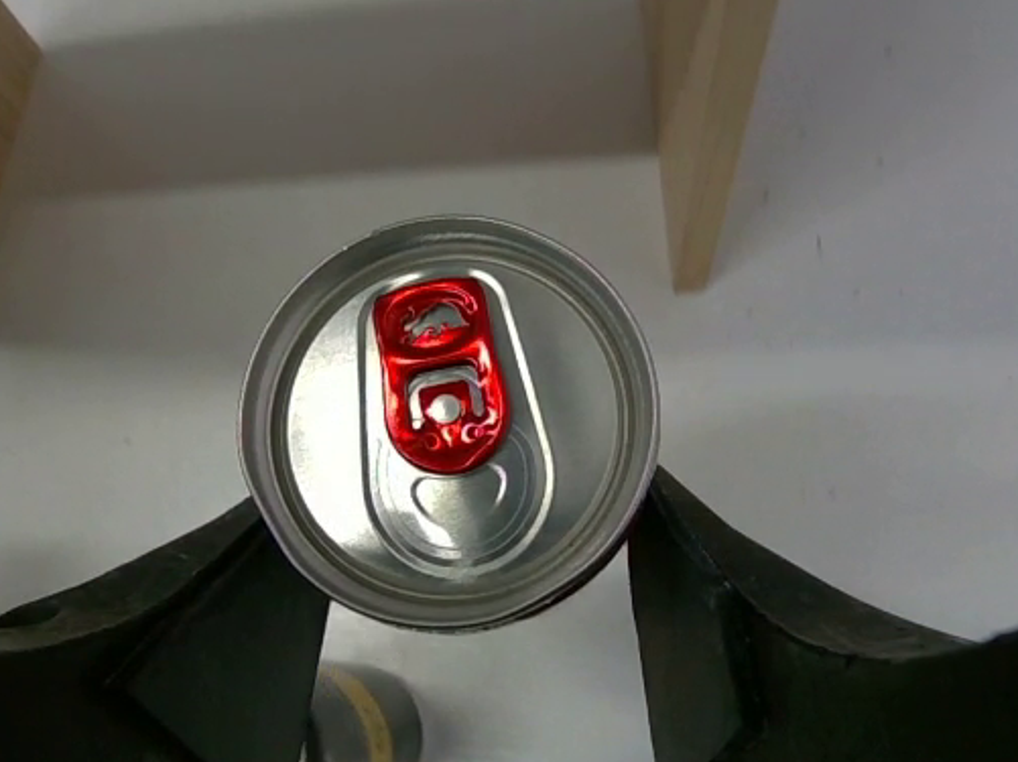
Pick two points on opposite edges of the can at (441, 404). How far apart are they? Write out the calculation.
True size ~ 5.3 cm
Endpoints: (356, 244), (549, 604)
Apparent size = sqrt((549 - 356)**2 + (604 - 244)**2) = 408 px
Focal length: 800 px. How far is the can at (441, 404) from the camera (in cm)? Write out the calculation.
Depth = focal length * true size / apparent size = 800 * 5.3 / 408 = 10.4 cm
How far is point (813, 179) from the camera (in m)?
0.40
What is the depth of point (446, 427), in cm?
9.7
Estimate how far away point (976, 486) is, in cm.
33.2
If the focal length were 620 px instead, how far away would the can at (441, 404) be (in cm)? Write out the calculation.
Depth = focal length * true size / apparent size = 620 * 5.3 / 408 = 8.1 cm
